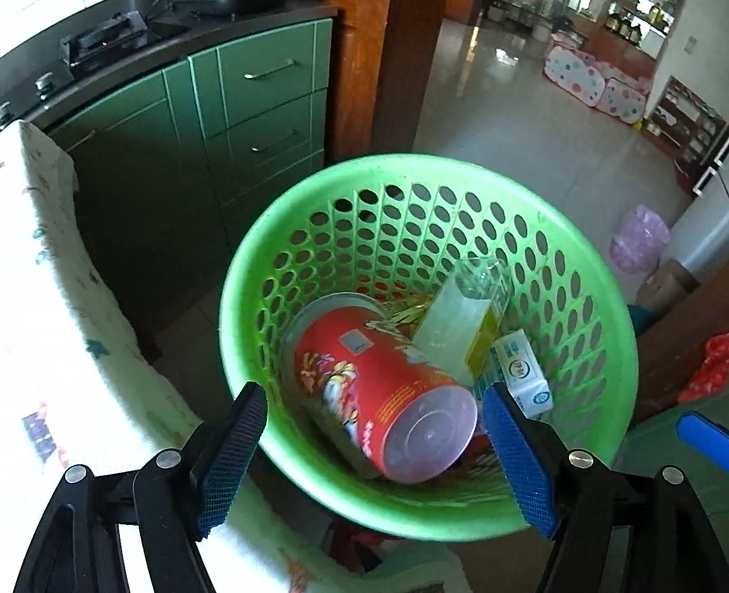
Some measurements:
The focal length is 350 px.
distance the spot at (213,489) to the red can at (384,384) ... 3.9 inches
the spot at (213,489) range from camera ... 2.7 inches
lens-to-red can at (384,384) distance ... 6.2 inches
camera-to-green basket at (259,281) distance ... 8.0 inches
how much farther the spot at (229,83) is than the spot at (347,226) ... 13.1 inches
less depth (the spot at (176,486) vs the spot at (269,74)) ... The spot at (176,486)
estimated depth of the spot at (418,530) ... 5.0 inches
